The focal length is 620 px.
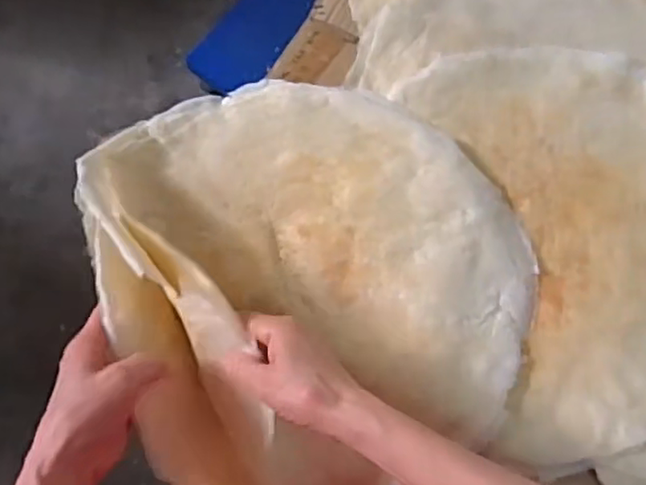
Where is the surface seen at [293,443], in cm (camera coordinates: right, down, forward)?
(-2.3, 15.7, 48.6)

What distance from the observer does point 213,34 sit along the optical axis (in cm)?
130.8

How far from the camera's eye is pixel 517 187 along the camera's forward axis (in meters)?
0.55

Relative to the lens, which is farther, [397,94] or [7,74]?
[7,74]

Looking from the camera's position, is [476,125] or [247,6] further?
[247,6]

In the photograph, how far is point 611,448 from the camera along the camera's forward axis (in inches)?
18.91

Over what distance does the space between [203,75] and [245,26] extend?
0.435 feet

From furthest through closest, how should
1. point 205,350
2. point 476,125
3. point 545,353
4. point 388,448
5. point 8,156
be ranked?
point 8,156 → point 476,125 → point 545,353 → point 205,350 → point 388,448

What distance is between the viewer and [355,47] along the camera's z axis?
22.85 inches

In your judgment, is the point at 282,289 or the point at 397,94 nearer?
the point at 282,289

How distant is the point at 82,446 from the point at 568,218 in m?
0.42

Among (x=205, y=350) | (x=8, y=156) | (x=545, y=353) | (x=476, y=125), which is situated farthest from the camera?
(x=8, y=156)

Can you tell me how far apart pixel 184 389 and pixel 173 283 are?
0.261ft

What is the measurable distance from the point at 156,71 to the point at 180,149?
0.88 meters

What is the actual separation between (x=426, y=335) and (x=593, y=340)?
14.2 centimetres

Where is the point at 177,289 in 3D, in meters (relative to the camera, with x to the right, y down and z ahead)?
(-0.100, 0.033, 0.437)

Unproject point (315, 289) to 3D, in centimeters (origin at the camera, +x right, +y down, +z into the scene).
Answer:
(-0.6, 3.9, 51.4)

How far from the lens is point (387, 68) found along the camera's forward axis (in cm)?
56.9

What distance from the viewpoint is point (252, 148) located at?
545mm

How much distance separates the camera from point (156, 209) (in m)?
0.51

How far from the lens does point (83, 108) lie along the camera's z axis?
1.34 m

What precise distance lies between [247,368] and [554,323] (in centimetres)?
26.1

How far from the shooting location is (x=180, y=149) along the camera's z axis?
1.790ft
